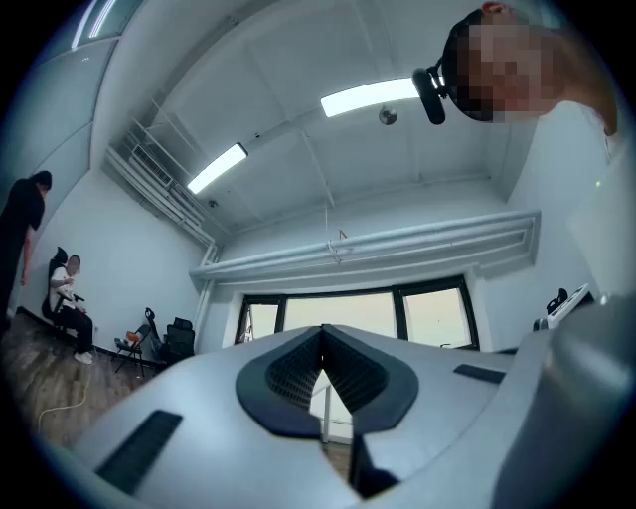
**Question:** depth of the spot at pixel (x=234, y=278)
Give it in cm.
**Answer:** ~263.4 cm.

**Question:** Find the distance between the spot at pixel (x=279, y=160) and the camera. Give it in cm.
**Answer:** ~196.3 cm.

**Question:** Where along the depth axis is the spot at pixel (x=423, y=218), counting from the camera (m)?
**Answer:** ~1.665 m.

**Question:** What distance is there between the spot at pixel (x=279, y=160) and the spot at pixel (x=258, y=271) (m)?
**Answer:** ~1.662 m.

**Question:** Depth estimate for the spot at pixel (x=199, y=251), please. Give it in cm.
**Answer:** ~283.6 cm.

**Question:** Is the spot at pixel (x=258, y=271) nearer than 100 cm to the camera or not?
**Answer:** No.

